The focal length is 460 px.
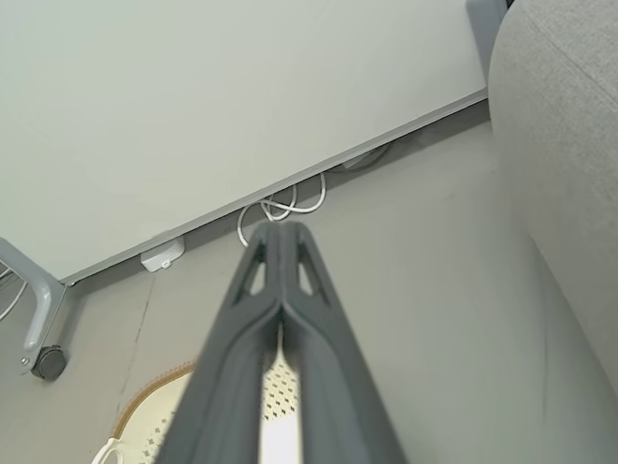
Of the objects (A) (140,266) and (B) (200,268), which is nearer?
(B) (200,268)

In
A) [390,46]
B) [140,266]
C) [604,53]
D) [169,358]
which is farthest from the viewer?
[140,266]

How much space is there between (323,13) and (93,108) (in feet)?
1.249

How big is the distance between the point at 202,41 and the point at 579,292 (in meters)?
0.557

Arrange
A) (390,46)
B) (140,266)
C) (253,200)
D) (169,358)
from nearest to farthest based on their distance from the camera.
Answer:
(390,46) < (169,358) < (253,200) < (140,266)

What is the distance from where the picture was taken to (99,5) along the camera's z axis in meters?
0.586

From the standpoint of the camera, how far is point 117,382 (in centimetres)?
77.6

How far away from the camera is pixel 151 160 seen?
759 mm

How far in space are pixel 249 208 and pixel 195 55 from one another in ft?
1.194

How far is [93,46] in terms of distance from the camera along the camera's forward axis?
62.2cm

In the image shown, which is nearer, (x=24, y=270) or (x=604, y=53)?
(x=604, y=53)

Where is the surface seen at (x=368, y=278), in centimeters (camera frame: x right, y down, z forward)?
(8.8, 6.9, 69.5)

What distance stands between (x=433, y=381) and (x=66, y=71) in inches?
25.94

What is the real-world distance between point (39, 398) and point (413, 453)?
2.305 feet

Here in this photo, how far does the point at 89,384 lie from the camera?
804 millimetres

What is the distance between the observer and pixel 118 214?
82.9 centimetres

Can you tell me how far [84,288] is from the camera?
1.015 m

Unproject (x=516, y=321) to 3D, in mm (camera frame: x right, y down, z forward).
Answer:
(246, 107, 560)

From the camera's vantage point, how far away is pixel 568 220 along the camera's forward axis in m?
0.326

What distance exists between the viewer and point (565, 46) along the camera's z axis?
12.64 inches

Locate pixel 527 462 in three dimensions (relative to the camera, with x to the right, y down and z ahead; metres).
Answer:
(0.215, 0.227, 0.463)

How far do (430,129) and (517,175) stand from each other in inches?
17.26

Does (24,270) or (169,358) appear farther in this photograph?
(24,270)
